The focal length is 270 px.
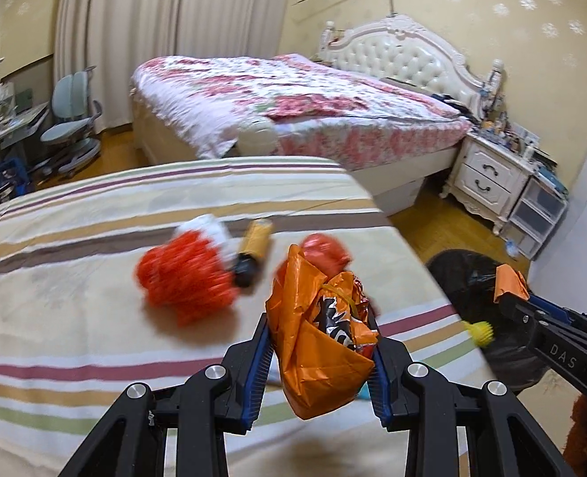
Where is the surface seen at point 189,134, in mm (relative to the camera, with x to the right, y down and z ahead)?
(-270, -268, 631)

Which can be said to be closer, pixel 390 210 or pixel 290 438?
pixel 290 438

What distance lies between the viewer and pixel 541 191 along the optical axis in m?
1.190

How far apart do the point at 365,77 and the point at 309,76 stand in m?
0.604

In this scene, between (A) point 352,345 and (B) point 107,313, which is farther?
(B) point 107,313

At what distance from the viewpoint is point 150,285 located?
0.171m

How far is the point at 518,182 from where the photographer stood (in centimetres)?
127.5

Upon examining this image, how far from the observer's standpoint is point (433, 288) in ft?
0.802

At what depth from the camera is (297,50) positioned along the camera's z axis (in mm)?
2755

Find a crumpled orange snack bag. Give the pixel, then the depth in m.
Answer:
(321, 332), 0.088 m

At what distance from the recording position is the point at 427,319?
0.701 feet

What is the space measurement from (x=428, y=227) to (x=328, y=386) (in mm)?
1585

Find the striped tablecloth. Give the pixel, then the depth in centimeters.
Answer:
(91, 332), 16.2 centimeters

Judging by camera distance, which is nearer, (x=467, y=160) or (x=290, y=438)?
(x=290, y=438)

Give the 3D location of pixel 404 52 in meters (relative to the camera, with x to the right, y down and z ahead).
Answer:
(0.919, -1.655, 1.818)

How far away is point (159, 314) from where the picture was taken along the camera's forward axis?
0.188m

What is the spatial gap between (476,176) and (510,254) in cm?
57.6

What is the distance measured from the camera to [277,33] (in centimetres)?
256.3

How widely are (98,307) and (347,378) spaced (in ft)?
0.690
